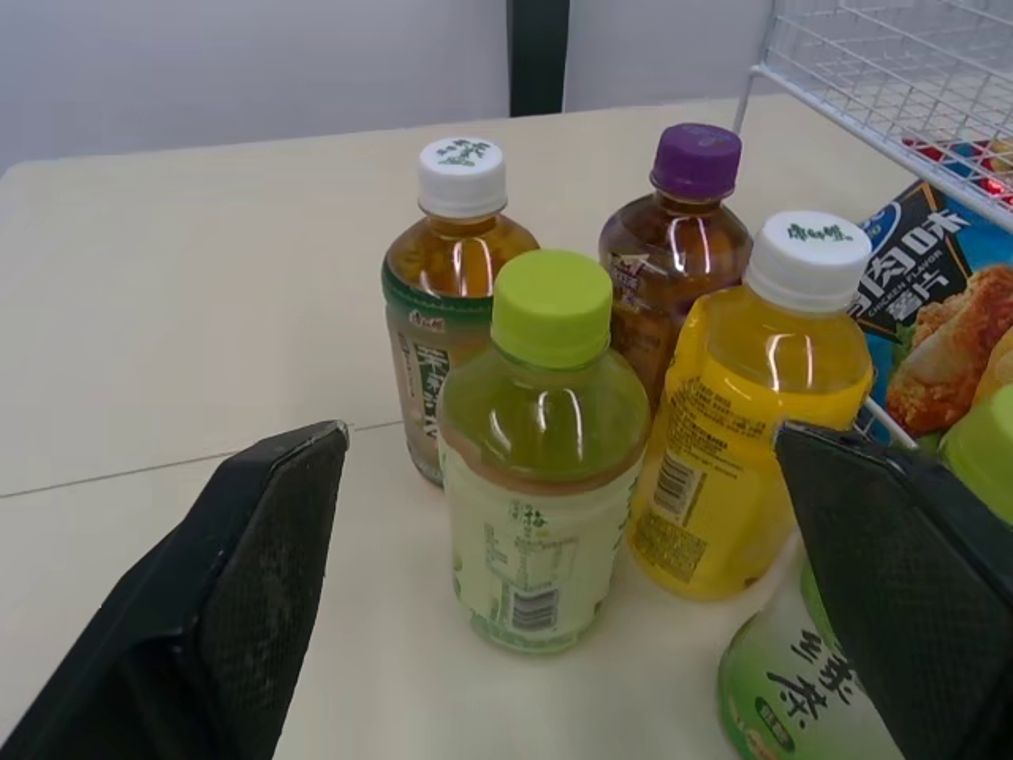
The green-capped bottle at pixel (543,415): how wide, in inches? Digits only.
2.4
Could you check which is nearer to the camera, the purple-capped bottle at pixel (673,246) or the green-capped bottle at pixel (543,415)?
green-capped bottle
